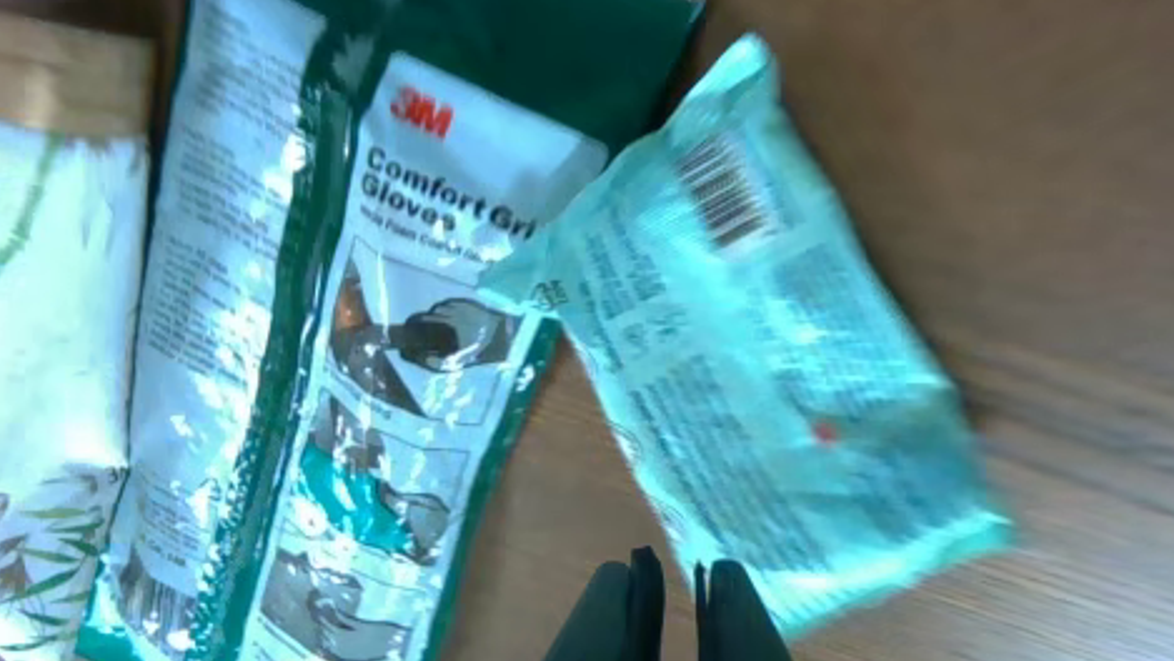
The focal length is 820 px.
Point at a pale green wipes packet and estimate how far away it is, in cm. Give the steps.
Position in the image: (774, 389)
Edge pixels: (621, 159), (865, 602)
Size in the image = √((865 − 621)² + (602 − 159)²) = 506 px
Physical size ≈ 10.8 cm
Distance = focal length × physical size ÷ size in the image = 820 × 10.8 ÷ 506 = 17.5 cm
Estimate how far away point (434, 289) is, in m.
0.213
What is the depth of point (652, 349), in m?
0.170
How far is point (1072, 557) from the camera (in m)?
0.196
